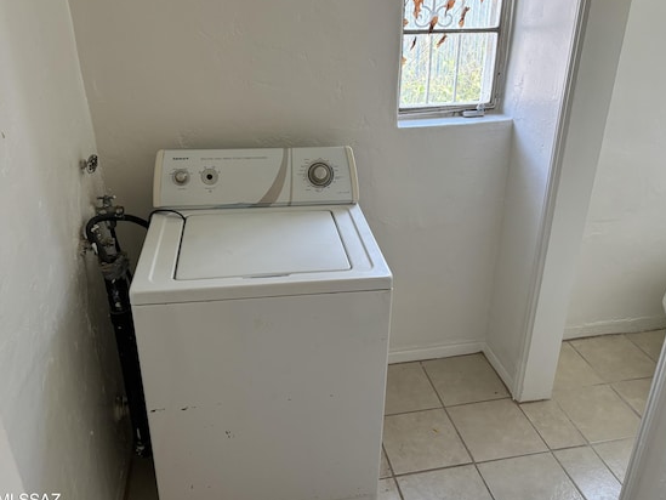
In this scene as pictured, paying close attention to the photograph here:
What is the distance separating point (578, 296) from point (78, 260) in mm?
1894

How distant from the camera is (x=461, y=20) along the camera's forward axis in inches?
71.4

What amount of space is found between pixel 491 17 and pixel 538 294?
0.93m

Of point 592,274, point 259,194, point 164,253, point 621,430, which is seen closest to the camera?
point 164,253

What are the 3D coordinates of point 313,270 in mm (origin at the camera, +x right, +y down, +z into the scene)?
(-44, 45, 1290)

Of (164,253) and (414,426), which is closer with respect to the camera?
(164,253)

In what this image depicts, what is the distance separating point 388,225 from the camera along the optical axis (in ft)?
6.44

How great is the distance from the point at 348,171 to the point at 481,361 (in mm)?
1046

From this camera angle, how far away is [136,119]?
1.63 metres

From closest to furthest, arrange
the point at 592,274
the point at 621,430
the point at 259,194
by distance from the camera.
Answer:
the point at 259,194 < the point at 621,430 < the point at 592,274

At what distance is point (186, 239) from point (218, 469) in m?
0.59

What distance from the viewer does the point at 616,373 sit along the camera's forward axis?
2.20m

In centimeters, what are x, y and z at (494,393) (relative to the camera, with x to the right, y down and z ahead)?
(59, 53, 209)

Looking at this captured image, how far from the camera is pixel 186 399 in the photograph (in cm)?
133

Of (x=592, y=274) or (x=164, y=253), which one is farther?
(x=592, y=274)

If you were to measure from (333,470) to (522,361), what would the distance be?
0.84 metres

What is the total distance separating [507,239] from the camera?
6.66ft

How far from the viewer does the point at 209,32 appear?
1.57m

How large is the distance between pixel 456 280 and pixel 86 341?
130 cm

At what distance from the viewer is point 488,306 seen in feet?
7.29

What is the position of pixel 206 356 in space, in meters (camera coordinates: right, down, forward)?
(-0.29, 0.24, 1.28)

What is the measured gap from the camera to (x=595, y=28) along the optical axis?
1.51 metres

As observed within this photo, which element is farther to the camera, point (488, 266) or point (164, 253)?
point (488, 266)
